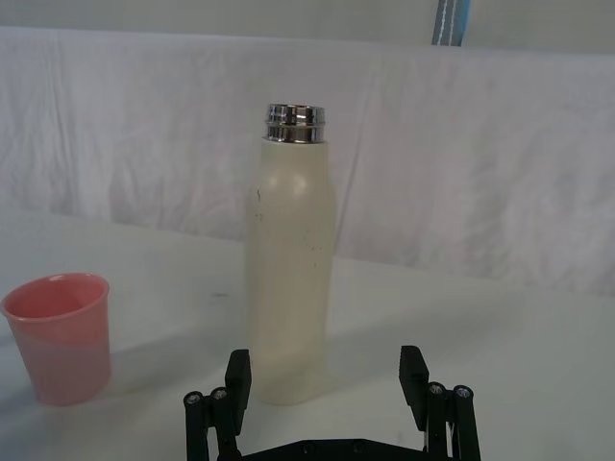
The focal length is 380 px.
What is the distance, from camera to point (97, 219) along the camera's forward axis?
0.726 m

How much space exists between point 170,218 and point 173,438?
492mm

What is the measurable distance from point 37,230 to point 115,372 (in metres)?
0.408

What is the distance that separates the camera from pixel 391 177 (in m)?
0.579

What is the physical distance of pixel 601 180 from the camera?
52.9 centimetres

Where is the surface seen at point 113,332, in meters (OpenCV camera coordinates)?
(-0.195, 0.095, 0.372)

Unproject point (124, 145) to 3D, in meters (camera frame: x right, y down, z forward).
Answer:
(-0.329, -0.161, 0.666)

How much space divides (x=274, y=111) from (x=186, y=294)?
28.5 centimetres

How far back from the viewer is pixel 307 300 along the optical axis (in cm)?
26.9

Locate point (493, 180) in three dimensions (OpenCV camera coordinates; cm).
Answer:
(26.9, -8.3, 55.5)

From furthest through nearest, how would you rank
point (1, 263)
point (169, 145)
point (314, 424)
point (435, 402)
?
point (169, 145) → point (1, 263) → point (314, 424) → point (435, 402)

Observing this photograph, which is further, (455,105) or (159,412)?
(455,105)

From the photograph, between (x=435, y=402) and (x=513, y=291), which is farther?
(x=513, y=291)

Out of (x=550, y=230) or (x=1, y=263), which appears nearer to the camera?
(x=1, y=263)

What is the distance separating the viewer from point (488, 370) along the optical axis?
1.155 feet

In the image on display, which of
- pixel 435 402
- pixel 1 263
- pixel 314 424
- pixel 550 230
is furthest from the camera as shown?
pixel 550 230

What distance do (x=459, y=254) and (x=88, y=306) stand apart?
51.6 centimetres

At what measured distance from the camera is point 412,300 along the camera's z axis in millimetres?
468

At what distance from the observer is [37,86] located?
0.664 meters

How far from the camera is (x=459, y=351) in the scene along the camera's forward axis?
0.376 meters

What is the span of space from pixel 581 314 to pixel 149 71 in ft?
2.344

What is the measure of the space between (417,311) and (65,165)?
678 millimetres

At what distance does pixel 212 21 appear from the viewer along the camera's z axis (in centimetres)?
79.8
